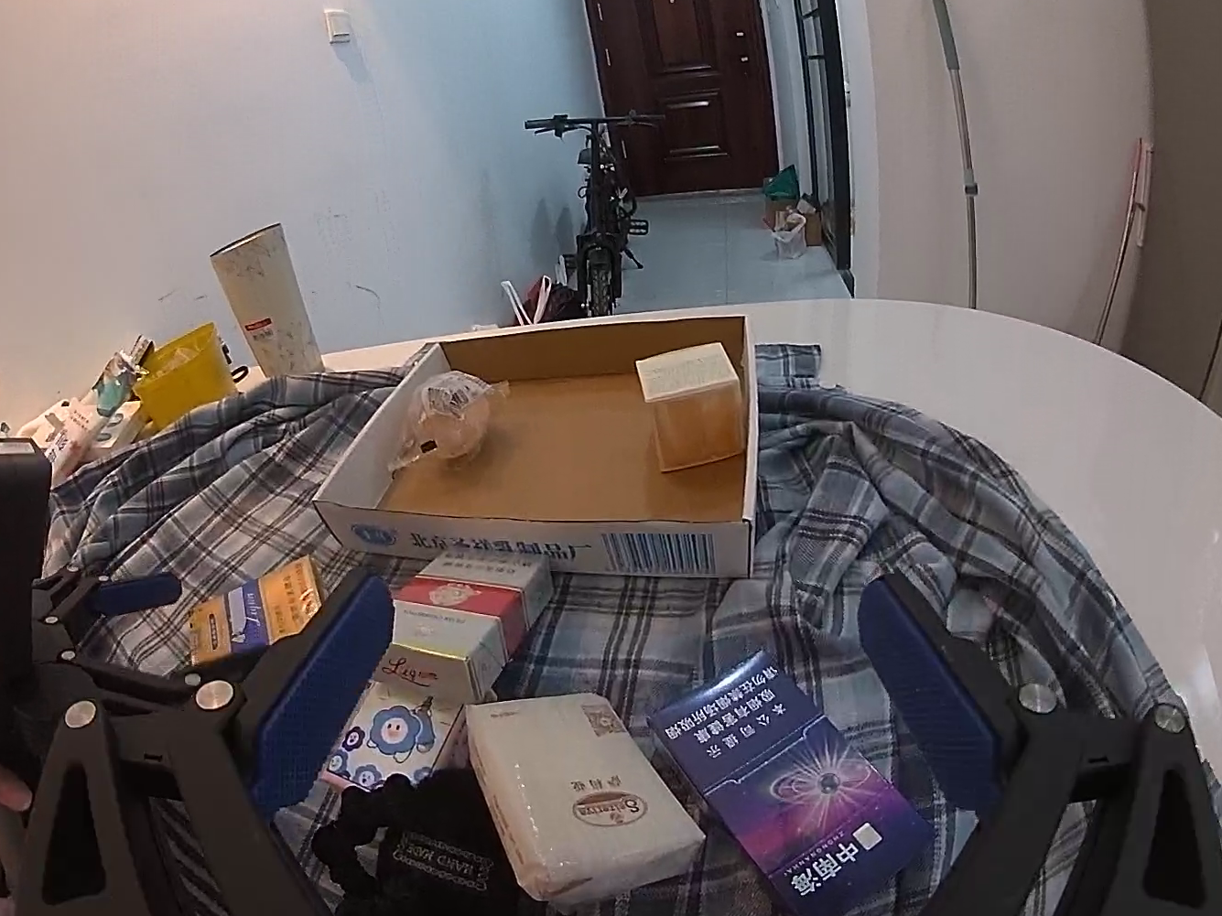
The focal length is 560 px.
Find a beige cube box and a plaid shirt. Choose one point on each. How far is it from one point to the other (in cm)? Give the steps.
Beige cube box: pixel (692, 387), depth: about 28.9 cm
Plaid shirt: pixel (870, 487), depth: about 25.4 cm
Gap in the image plane: about 9.8 cm
Depth gap = 28.9 - 25.4 = 3.5 cm
Distance = sqrt(gap in the image plane^2 + depth gap^2) = sqrt(9.8^2 + 3.5^2) = 10.4 cm
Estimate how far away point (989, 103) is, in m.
1.045
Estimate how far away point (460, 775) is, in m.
0.155
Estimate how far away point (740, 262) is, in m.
2.684
